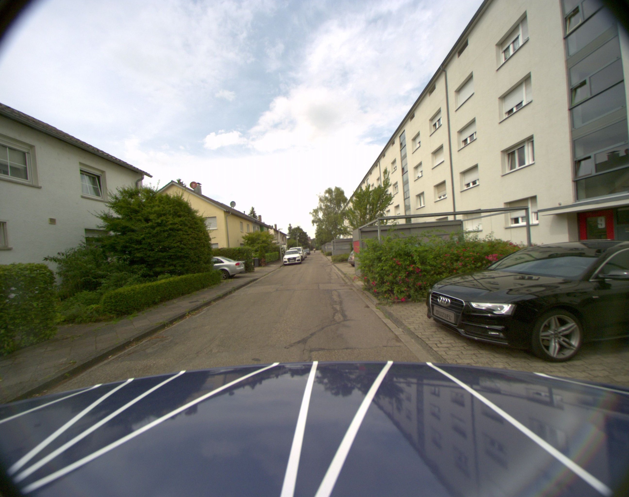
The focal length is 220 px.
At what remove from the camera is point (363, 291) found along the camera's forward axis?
7958 mm

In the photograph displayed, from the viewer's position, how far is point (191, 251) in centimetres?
896

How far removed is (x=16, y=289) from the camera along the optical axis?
3.74 metres

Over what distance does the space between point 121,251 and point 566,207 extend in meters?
17.0

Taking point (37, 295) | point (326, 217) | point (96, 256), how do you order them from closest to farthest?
point (37, 295) < point (96, 256) < point (326, 217)

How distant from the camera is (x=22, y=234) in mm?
6915

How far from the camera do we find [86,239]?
898 cm

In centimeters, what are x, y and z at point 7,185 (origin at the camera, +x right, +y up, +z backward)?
(-922, 197, -662)

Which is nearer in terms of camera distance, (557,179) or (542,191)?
(557,179)

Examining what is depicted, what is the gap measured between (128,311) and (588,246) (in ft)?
53.7

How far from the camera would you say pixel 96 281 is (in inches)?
282

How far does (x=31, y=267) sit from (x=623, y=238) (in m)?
19.7

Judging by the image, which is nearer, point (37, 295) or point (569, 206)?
point (37, 295)

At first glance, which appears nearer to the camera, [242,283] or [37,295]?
[37,295]

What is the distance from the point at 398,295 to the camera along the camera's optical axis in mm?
5732

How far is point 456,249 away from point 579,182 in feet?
22.6

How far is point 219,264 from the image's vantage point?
518 inches

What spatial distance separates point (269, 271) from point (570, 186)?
17543mm

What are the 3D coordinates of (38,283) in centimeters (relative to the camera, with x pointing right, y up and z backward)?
(-515, -60, -411)

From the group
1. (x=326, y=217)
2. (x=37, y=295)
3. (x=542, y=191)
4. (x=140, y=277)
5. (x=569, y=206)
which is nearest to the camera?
(x=37, y=295)

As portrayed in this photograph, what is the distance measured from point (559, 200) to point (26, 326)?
16.4 metres

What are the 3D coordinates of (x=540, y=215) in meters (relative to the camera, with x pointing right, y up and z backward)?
(9.41, 1.50, -9.27)

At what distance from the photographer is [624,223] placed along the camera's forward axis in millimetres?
8977
